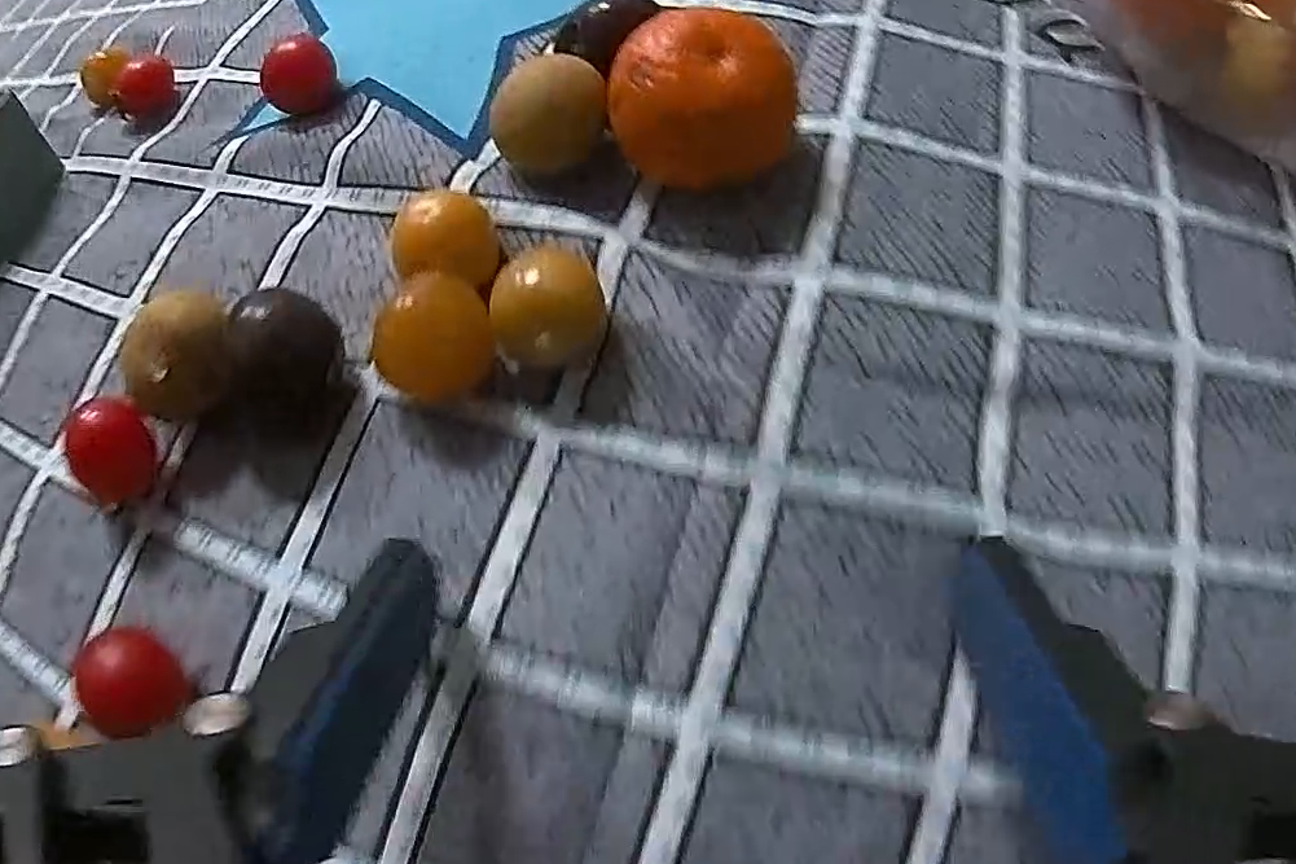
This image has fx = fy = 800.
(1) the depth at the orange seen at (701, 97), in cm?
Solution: Estimated at 14.5 cm.
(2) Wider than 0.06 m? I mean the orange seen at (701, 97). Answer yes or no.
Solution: no
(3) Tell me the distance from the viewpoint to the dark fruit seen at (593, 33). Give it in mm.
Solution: The camera is 166 mm from the dark fruit seen at (593, 33).
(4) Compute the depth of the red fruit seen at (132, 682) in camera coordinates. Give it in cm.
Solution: Looks like 9.9 cm.
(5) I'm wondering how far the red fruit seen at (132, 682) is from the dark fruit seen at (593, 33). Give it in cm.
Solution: It's about 15.8 cm.
